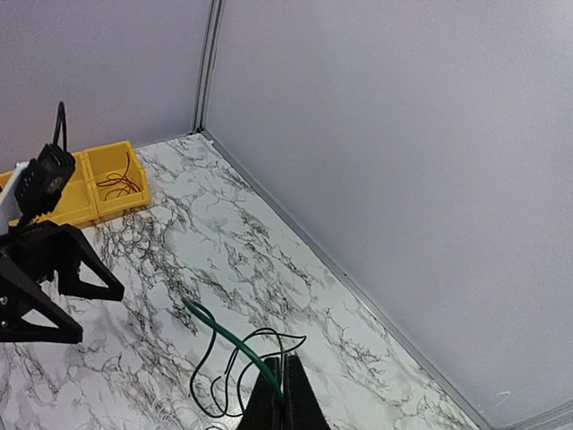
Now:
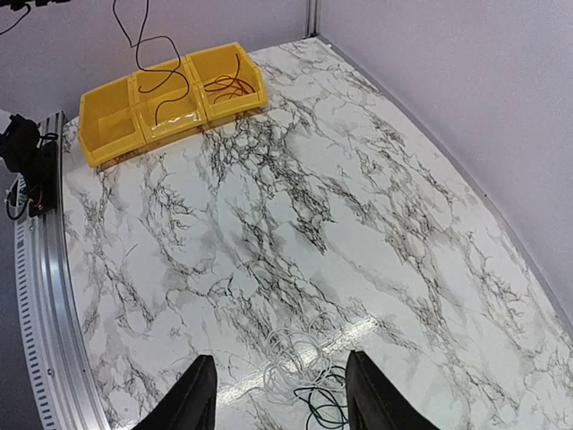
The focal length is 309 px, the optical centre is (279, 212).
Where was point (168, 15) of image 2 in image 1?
[72, 107]
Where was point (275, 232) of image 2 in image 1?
[154, 317]
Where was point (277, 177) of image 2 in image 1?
[156, 270]
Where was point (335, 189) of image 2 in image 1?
[205, 279]
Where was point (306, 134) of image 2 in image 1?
[182, 230]
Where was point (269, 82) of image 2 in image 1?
[153, 179]
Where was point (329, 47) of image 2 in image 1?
[211, 143]
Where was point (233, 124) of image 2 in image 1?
[120, 219]
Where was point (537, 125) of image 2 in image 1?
[382, 214]
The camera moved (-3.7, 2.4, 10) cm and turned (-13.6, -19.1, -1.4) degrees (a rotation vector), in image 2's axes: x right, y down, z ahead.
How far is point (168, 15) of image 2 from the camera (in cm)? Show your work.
Match in image 1: (72, 107)
Lens distortion: too large to triangulate
Depth by eye: about 59.8 cm
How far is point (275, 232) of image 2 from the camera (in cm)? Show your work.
Match in image 1: (154, 317)
Lens distortion: too large to triangulate
Depth by eye: about 45.7 cm
